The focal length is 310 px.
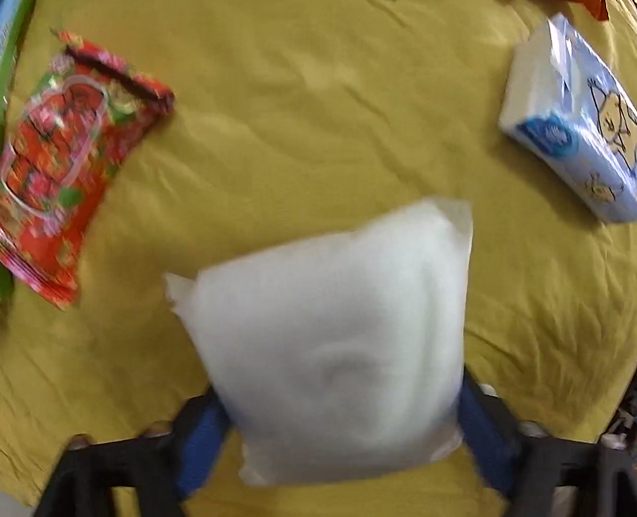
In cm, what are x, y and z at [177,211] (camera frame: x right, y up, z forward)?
(-5.7, 2.0, 11.7)

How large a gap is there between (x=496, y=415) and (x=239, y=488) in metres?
0.177

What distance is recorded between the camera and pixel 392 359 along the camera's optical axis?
0.270ft

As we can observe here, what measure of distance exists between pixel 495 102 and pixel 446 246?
0.082 meters

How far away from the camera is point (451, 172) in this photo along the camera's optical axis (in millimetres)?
119

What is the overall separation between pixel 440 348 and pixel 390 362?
0.016 meters

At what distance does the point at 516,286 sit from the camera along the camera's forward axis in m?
0.131

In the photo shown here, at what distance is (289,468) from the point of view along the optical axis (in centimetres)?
8.6

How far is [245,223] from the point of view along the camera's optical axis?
0.120m

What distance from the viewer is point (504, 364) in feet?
0.485

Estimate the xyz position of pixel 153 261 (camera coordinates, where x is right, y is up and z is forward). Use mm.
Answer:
(-71, 0, 120)

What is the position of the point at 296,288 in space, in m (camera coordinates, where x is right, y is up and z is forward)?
(-0.006, -0.008, 0.086)

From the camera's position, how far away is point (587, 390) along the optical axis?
170 mm

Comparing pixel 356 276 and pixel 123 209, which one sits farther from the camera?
pixel 123 209

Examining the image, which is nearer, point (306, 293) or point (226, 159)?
point (306, 293)

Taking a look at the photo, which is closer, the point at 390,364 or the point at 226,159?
the point at 390,364

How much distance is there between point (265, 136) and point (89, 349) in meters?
0.137

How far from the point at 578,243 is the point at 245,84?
18.5cm

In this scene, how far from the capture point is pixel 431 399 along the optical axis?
3.28 inches

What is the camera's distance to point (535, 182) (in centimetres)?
12.2

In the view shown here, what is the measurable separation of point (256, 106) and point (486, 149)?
0.321 ft
